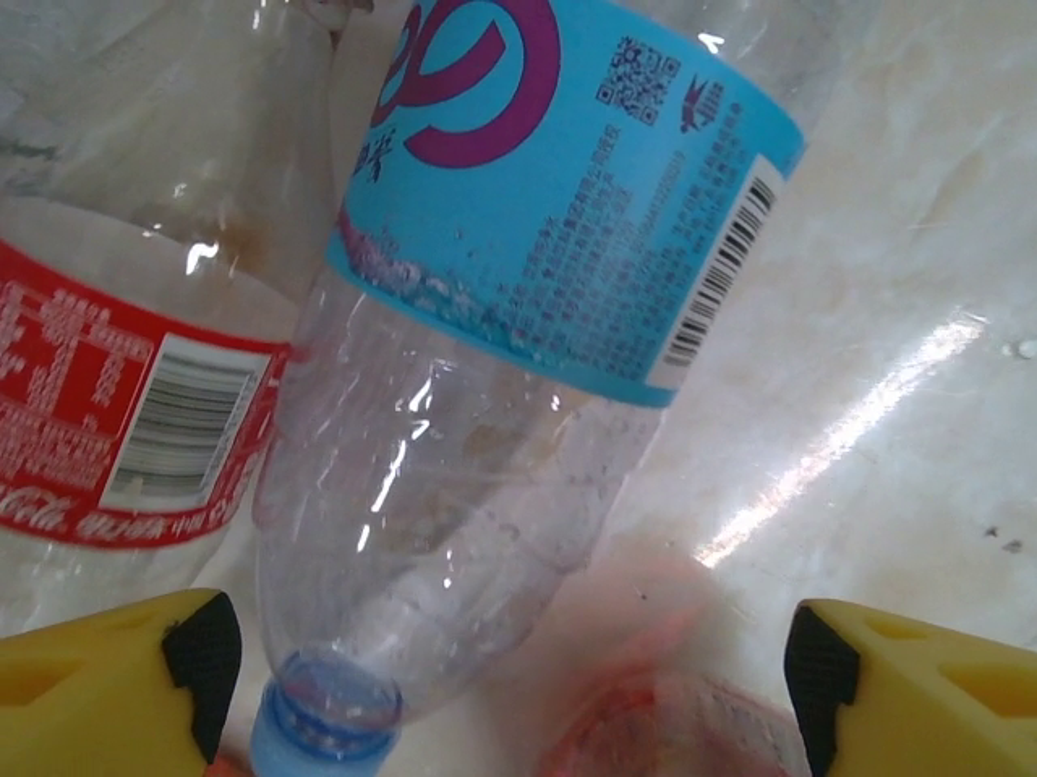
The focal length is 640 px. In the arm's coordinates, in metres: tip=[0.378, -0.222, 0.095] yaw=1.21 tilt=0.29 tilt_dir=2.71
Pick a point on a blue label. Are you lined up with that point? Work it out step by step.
Blue label: at (571, 174)
Where the gripper would land: (506, 477)
Gap right in the image ~ 0.008 m
Gap up in the image ~ 0.064 m
Image right, in the arm's axes = (cos(yaw), sin(yaw)) = (cos(1.21), sin(1.21)) = (0.353, 0.936)
Image up, in the arm's axes = (-sin(yaw), cos(yaw)) = (-0.936, 0.353)
Move = gap right * image right + gap up * image up = 0.008 * (0.353, 0.936) + 0.064 * (-0.936, 0.353) = (-0.057, 0.030) m
New position = tip + move = (0.378, -0.222) + (-0.057, 0.030) = (0.321, -0.192) m
Length of the move = sqrt((-0.057)**2 + 0.030**2) = 0.064 m
Lined up (within 0.02 m)? 0.064 >= 0.02, so no
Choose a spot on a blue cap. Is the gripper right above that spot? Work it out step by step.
Blue cap: at (294, 743)
Where the gripper would land: (506, 477)
Gap right in the image ~ -0.046 m
Gap up in the image ~ -0.047 m
Image right, in the arm's axes = (cos(yaw), sin(yaw)) = (cos(1.21), sin(1.21)) = (0.353, 0.936)
Image up, in the arm's axes = (-sin(yaw), cos(yaw)) = (-0.936, 0.353)
Move = gap right * image right + gap up * image up = -0.046 * (0.353, 0.936) + (-0.047) * (-0.936, 0.353) = (0.028, -0.060) m
New position = tip + move = (0.378, -0.222) + (0.028, -0.060) = (0.406, -0.282) m
Length of the move = sqrt(0.028**2 + (-0.060)**2) = 0.066 m
Lined up (within 0.02 m)? 0.066 >= 0.02, so no
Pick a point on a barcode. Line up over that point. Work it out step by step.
Barcode: at (200, 392)
Where the gripper would land: (506, 477)
Gap right in the image ~ -0.054 m
Gap up in the image ~ 0.032 m
Image right, in the arm's axes = (cos(yaw), sin(yaw)) = (cos(1.21), sin(1.21)) = (0.353, 0.936)
Image up, in the arm's axes = (-sin(yaw), cos(yaw)) = (-0.936, 0.353)
Move = gap right * image right + gap up * image up = -0.054 * (0.353, 0.936) + 0.032 * (-0.936, 0.353) = (-0.049, -0.039) m
New position = tip + move = (0.378, -0.222) + (-0.049, -0.039) = (0.329, -0.261) m
Length of the move = sqrt((-0.049)**2 + (-0.039)**2) = 0.063 m
Lined up to begin with (within 0.02 m)? 0.063 >= 0.02, so no
